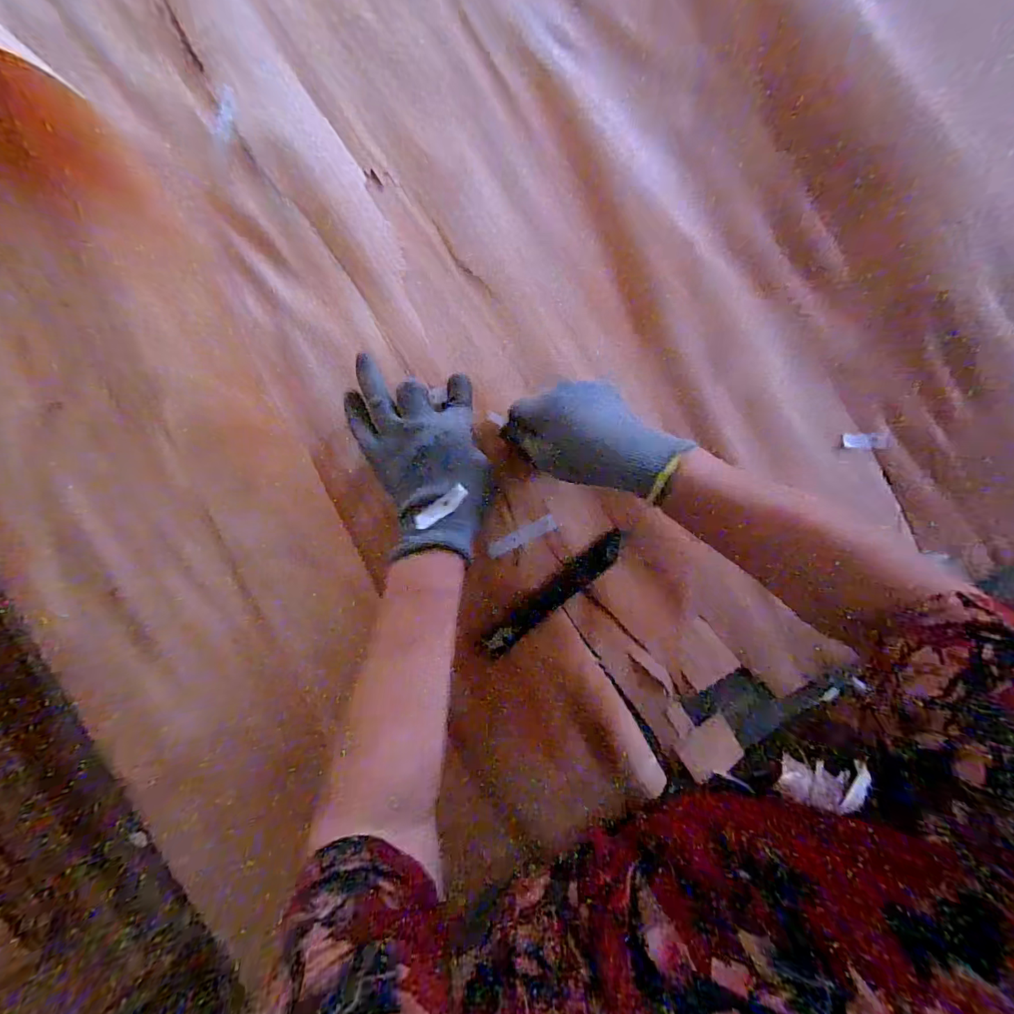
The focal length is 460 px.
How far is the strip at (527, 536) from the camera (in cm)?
41.1
